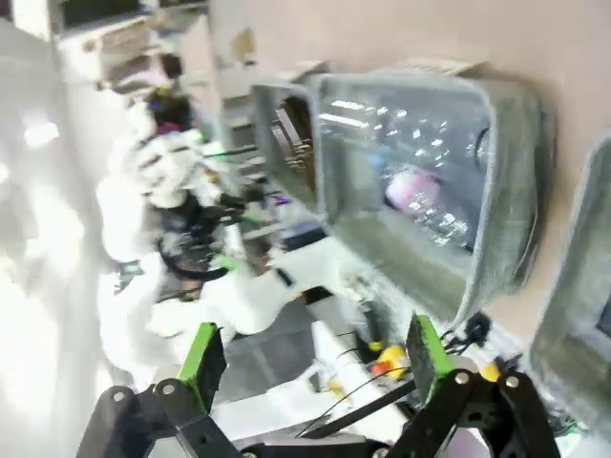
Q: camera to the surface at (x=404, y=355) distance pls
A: I'd say 86.9 cm.
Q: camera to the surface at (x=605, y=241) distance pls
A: I'd say 21.0 cm.
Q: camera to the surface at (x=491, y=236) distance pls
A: I'd say 24.3 cm.
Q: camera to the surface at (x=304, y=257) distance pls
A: I'd say 89.5 cm.
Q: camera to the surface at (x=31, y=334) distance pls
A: I'd say 221.5 cm.
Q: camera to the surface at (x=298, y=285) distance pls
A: I'd say 89.6 cm.
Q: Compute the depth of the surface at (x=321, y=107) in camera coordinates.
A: Close to 43.7 cm.
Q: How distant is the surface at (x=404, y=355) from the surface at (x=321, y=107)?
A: I get 69.8 cm.
